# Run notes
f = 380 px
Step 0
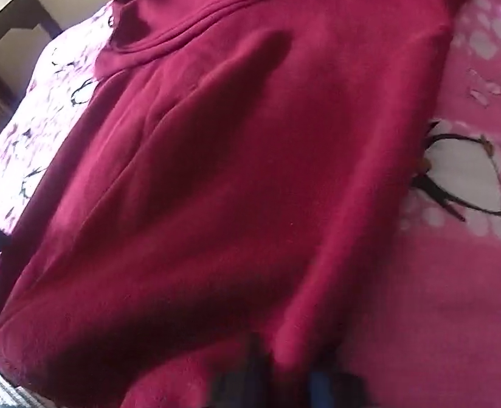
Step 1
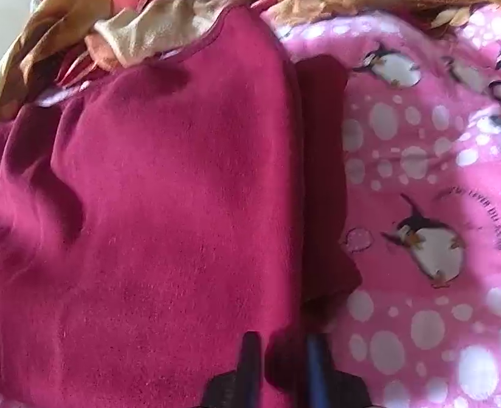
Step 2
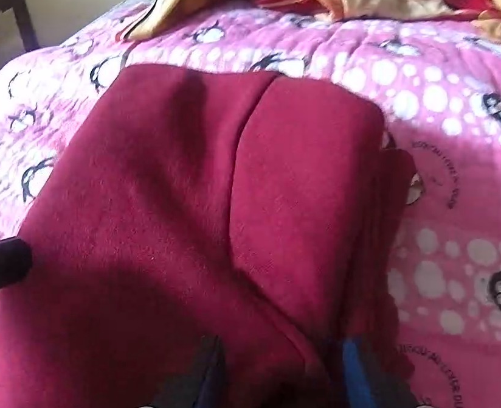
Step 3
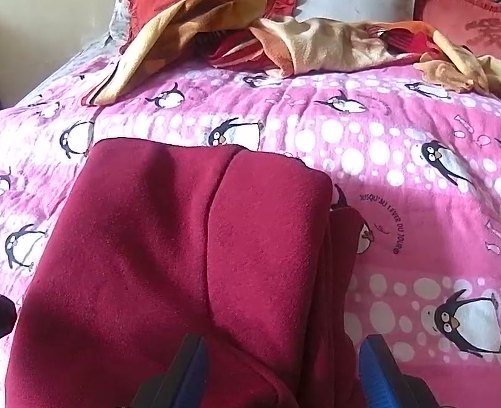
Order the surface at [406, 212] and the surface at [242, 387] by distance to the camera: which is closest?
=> The surface at [242, 387] is in front.
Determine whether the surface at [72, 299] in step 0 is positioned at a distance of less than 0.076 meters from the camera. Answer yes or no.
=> no
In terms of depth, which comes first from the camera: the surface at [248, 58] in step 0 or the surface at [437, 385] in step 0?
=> The surface at [437, 385] in step 0.
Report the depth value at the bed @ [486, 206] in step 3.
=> The camera is 0.262 meters from the bed @ [486, 206] in step 3.
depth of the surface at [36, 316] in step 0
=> 0.159 meters, roughly.
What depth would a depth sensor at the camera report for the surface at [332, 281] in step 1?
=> 0.157 meters, roughly.
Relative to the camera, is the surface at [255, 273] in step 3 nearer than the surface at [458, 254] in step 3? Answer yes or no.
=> yes
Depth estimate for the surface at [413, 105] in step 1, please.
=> 0.223 meters from the camera.
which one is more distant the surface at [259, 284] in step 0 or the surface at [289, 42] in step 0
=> The farther one is the surface at [289, 42] in step 0.
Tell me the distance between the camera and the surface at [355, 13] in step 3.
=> It's about 0.711 meters away.
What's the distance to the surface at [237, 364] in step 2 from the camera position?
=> It's 0.111 meters away.
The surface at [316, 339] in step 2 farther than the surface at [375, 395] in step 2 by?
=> Estimated 0.047 meters.
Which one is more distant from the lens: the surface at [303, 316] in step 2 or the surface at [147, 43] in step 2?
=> Looks like the surface at [147, 43] in step 2.
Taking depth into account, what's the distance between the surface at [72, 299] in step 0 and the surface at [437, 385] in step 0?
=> They're about 0.159 meters apart.
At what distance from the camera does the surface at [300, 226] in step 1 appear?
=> 0.147 meters or so.
